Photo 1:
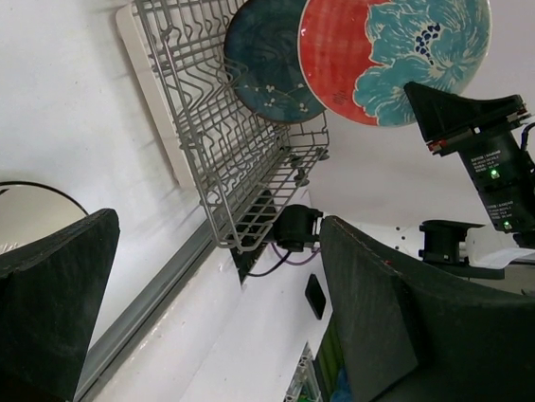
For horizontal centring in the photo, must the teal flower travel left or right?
Left
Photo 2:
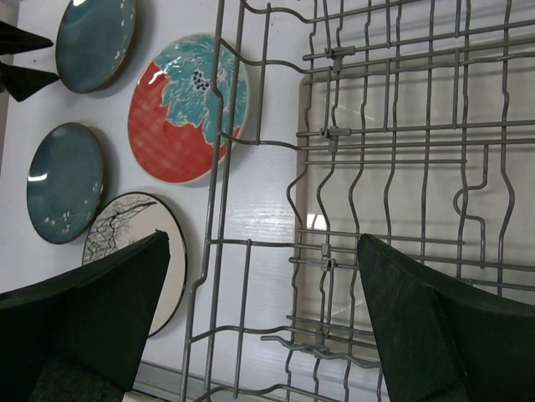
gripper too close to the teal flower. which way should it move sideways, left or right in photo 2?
Right
